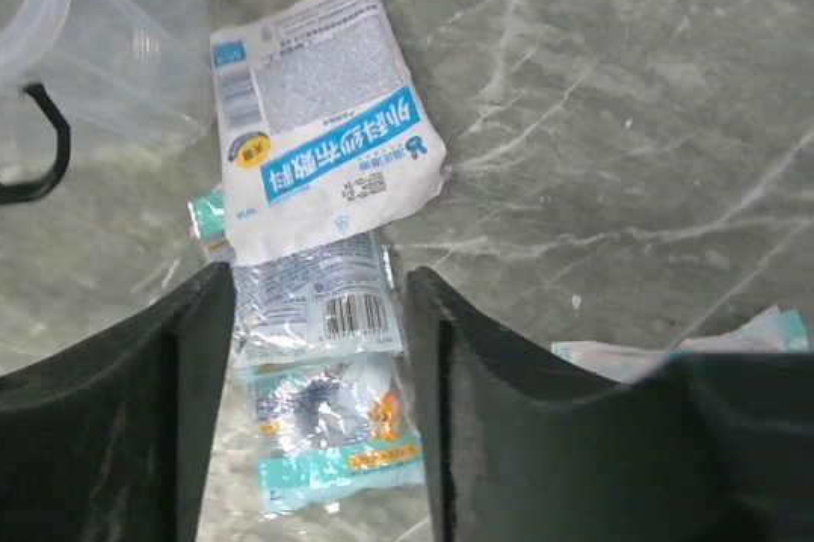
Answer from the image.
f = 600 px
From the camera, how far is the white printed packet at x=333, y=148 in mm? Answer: 246
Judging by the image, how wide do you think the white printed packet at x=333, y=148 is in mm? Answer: 86
